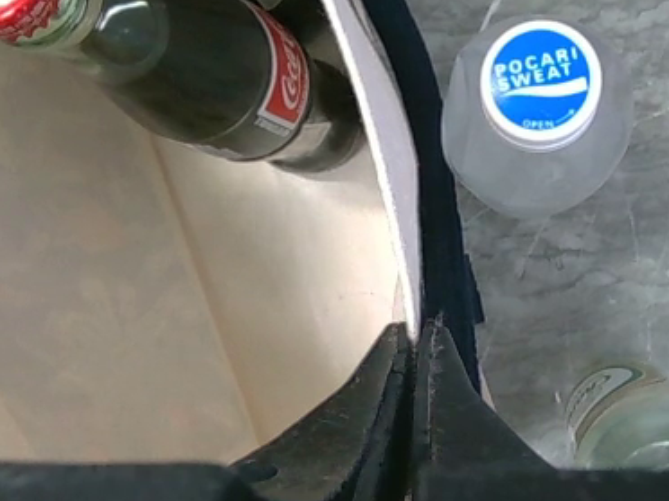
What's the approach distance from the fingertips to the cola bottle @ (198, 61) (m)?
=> 0.096
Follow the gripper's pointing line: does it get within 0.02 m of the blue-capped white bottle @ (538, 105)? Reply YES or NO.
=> NO
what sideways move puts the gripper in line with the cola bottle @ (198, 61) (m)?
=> left by 0.068
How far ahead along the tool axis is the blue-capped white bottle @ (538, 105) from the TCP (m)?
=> 0.057
